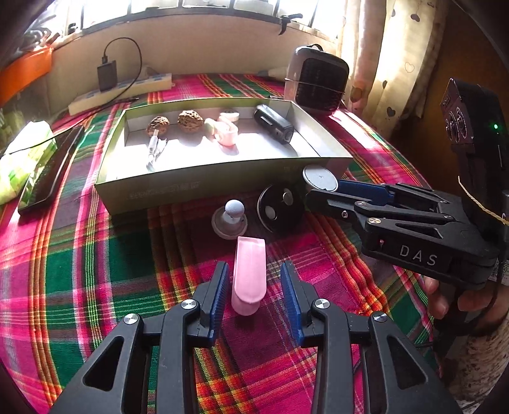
- the pink clip width (centimetres): 1.8
- the pink clip camera range (centimetres): 10.4
- length of the pink clip (centimetres): 4.8
- the little white ball-topped stand distance from viewpoint (centimetres): 13.2
